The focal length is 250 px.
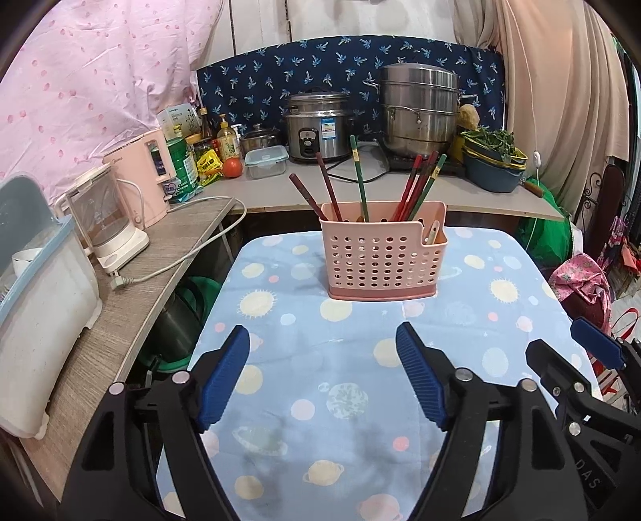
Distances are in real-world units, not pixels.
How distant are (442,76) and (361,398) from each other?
813mm

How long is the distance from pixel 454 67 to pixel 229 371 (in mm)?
1265

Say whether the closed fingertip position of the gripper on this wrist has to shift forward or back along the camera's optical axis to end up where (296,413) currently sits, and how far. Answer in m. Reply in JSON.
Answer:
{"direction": "forward", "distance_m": 0.130}

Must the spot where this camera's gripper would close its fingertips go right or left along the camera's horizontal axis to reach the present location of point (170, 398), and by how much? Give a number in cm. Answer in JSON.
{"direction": "left", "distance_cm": 4.7}

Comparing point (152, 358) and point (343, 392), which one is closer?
point (343, 392)

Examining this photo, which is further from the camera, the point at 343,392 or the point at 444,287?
the point at 444,287

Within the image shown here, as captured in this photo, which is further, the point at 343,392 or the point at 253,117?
the point at 253,117

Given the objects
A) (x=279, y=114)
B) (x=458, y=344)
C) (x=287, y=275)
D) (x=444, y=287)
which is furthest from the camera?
(x=279, y=114)

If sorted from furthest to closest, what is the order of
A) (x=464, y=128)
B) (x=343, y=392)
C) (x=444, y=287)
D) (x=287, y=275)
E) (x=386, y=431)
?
(x=464, y=128), (x=287, y=275), (x=444, y=287), (x=343, y=392), (x=386, y=431)

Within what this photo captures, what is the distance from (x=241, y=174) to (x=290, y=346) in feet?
2.31

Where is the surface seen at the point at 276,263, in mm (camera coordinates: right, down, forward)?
(-91, 6, 497)

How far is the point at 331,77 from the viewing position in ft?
2.76

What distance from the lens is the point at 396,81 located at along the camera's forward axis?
580 millimetres

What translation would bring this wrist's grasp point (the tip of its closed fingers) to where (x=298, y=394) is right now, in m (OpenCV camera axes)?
(-0.029, 0.137, 0.151)

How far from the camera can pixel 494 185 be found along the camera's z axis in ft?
1.99

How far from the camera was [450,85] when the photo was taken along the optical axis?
1.742ft

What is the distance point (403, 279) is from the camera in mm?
362

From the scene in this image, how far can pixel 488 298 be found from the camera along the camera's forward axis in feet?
1.17

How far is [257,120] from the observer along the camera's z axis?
102.2 centimetres

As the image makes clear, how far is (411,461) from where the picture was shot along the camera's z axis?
194 mm

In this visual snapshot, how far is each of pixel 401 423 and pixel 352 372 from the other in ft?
0.31

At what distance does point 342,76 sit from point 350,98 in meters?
0.11

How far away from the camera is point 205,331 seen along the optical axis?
0.37 meters

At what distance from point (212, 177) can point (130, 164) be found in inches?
14.86

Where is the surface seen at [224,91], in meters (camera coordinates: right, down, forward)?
(-0.458, -0.796, 0.903)

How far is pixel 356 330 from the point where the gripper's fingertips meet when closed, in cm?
23.8

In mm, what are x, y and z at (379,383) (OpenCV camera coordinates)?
(75, 158, 281)
